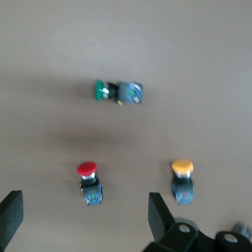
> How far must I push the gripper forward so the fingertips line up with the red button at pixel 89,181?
roughly 23.4 cm
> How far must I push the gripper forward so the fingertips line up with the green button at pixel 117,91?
roughly 21.7 cm
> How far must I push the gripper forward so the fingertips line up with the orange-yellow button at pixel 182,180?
roughly 24.2 cm
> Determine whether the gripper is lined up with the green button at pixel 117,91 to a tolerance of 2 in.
nope
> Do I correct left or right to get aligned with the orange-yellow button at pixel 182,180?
right
